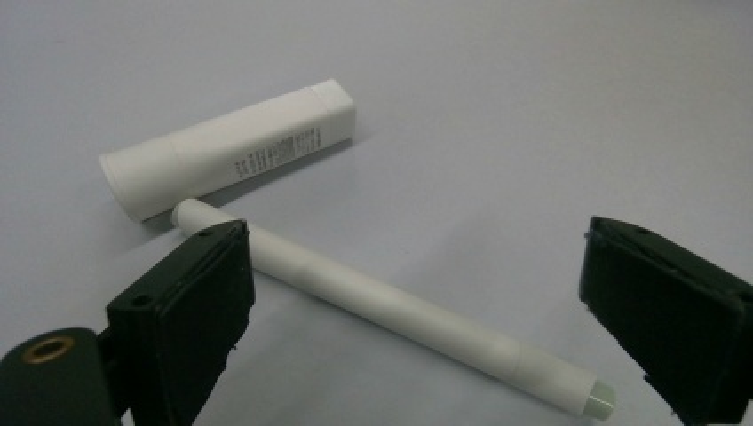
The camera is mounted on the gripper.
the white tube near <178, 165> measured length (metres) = 0.09
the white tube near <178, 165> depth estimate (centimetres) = 13
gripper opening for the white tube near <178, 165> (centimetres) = 2
